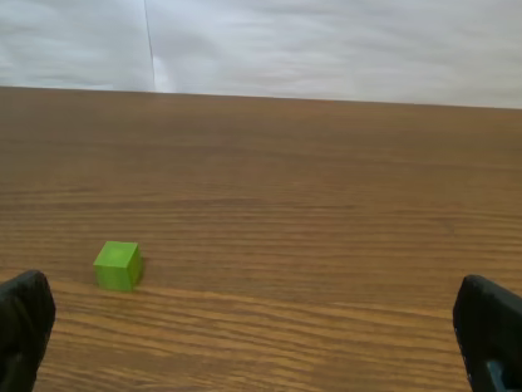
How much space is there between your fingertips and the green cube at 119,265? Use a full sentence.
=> Measured at the fingertips, my distance to the green cube at 119,265 is 234 mm.
